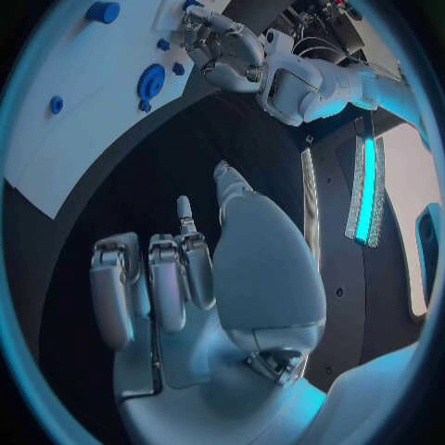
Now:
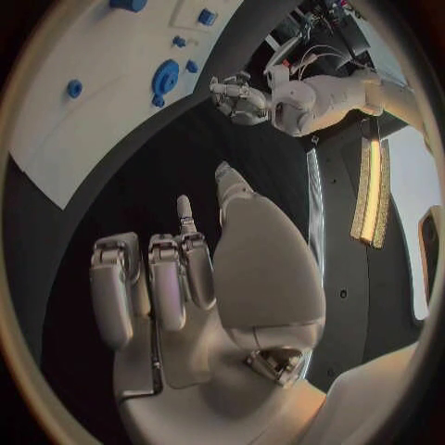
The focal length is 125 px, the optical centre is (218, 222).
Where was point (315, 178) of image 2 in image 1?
[310, 177]
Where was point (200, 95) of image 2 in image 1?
[190, 98]
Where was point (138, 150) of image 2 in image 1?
[127, 156]
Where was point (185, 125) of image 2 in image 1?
[175, 128]
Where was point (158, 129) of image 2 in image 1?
[147, 133]
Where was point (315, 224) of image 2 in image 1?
[310, 224]
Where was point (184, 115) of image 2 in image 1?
[174, 118]
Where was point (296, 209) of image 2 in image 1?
[290, 209]
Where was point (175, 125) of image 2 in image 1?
[165, 129]
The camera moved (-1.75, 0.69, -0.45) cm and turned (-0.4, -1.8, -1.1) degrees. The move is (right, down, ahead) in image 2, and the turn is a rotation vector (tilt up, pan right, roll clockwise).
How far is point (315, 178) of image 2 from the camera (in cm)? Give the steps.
In image 1: (310, 177)
Lens distortion: too large to triangulate
Estimated depth ≈ 165.4 cm
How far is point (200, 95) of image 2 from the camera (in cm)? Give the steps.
In image 1: (190, 98)
Lens distortion: too large to triangulate
Estimated depth ≈ 39.3 cm
